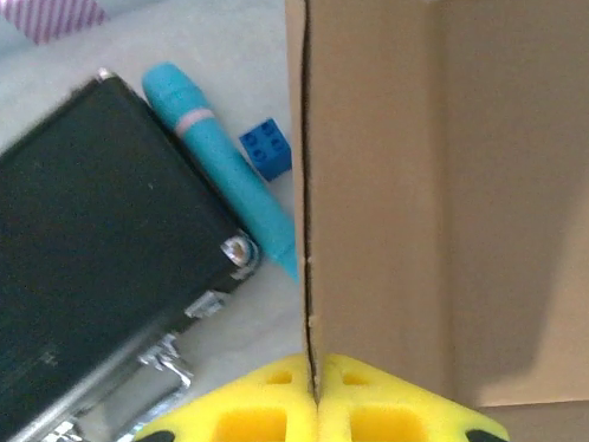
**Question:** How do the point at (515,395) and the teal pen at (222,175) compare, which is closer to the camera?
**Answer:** The point at (515,395)

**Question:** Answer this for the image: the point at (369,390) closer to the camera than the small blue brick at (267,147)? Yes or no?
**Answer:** Yes

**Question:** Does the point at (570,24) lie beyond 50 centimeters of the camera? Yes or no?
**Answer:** No

